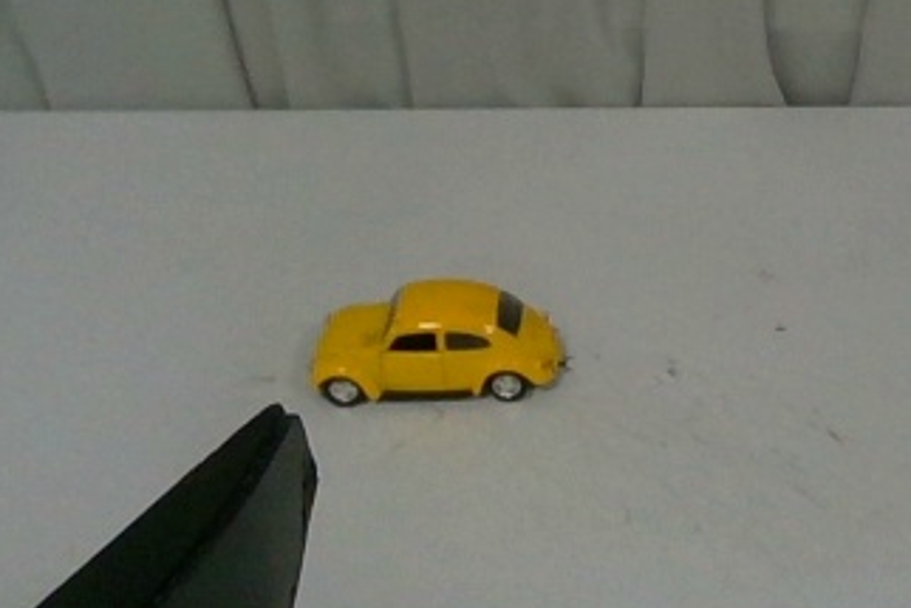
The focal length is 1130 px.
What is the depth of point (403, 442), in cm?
45.8
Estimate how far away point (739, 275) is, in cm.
55.9
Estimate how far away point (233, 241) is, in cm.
59.9
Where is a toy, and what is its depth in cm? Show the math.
Position in the image: (456, 337)
Edges: (317, 345), (557, 337)
Apparent size = sqrt((557 - 317)^2 + (345 - 337)^2) = 240 px
True size ≈ 9.8 cm
Depth = focal length * true size / apparent size = 1130 * 9.8 / 240 = 46.1 cm
